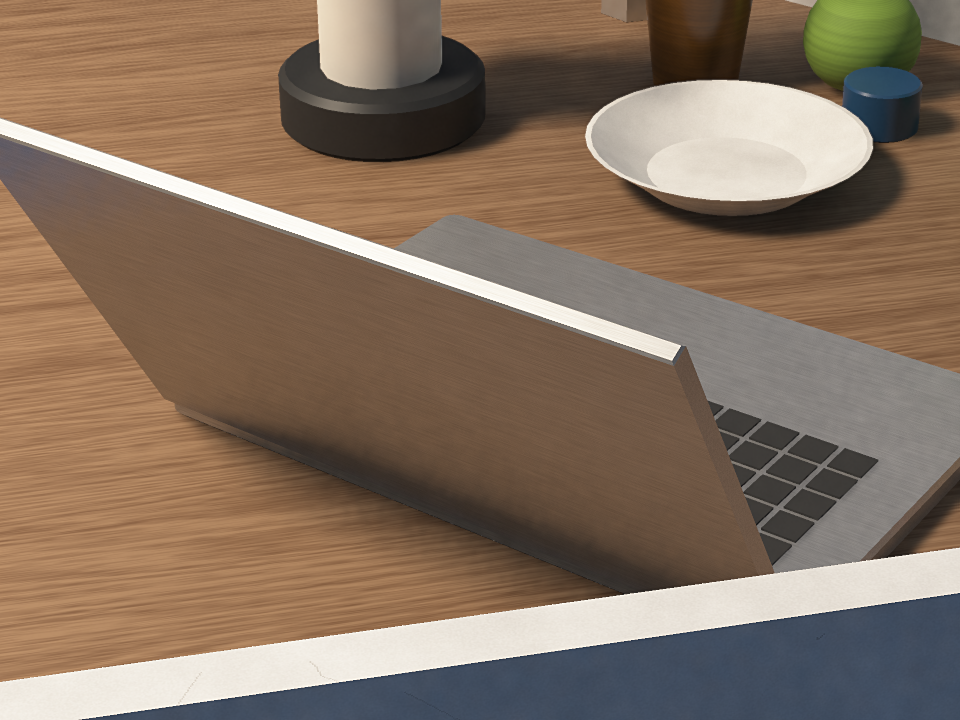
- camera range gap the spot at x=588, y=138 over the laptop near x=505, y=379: 0.43m.
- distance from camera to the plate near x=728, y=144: 1.23m.
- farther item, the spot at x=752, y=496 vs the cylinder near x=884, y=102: The cylinder near x=884, y=102.
